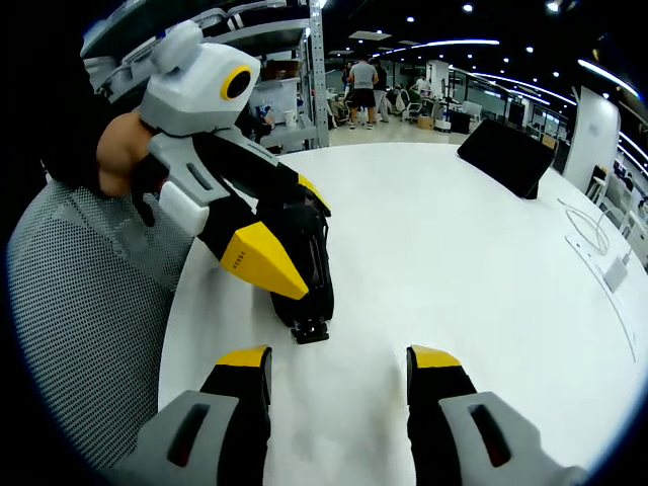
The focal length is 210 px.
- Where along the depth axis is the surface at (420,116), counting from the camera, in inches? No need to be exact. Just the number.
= 147
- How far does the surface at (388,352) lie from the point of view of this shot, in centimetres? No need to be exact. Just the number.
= 14
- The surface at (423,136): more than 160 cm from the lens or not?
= Yes
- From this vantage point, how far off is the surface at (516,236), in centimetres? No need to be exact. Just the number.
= 22
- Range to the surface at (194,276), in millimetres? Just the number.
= 204
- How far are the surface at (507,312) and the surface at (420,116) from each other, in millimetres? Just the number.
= 4919
